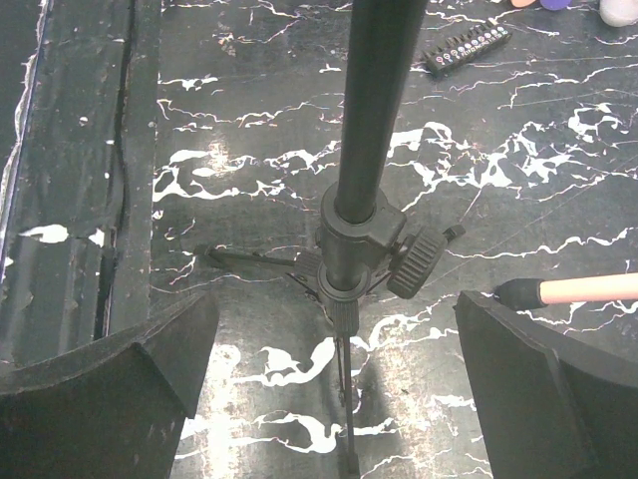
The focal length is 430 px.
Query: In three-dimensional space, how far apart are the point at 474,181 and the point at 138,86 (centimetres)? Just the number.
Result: 26.3
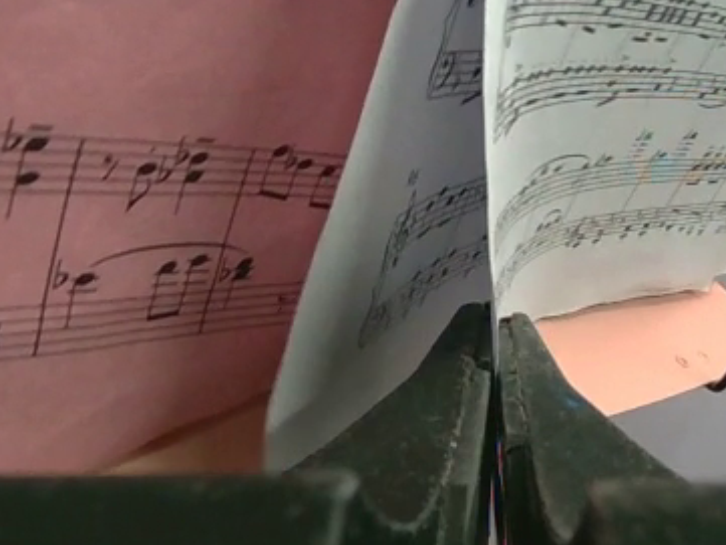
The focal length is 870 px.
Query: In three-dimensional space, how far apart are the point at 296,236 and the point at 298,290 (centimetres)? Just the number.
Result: 1.1
